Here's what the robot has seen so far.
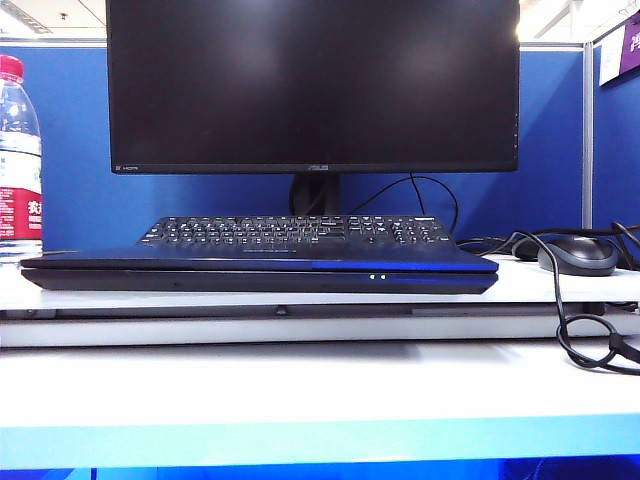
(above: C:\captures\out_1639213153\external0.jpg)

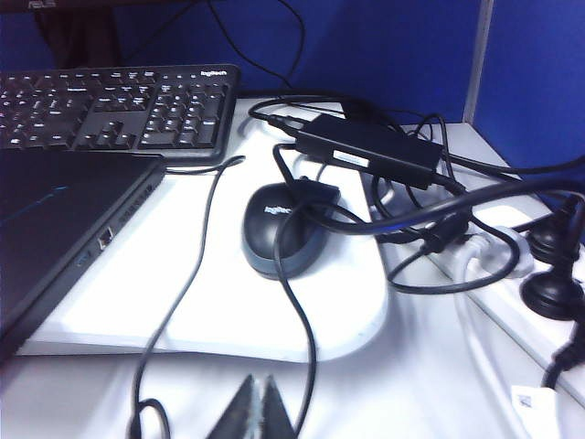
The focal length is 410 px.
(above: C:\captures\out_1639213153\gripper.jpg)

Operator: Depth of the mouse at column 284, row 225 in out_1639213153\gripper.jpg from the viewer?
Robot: Maybe 23.9 cm.
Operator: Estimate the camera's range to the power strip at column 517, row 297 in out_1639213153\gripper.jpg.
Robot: The depth is 27.3 cm.
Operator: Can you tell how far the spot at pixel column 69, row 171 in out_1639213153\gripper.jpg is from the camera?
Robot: 36.0 cm from the camera.
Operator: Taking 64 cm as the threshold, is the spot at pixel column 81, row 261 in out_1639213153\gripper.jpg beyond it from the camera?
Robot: No
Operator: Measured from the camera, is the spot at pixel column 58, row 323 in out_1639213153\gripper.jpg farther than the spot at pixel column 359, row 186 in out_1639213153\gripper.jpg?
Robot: No
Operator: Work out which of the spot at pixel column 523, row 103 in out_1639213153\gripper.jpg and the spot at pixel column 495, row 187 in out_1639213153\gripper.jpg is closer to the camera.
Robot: The spot at pixel column 495, row 187 in out_1639213153\gripper.jpg, it seems.
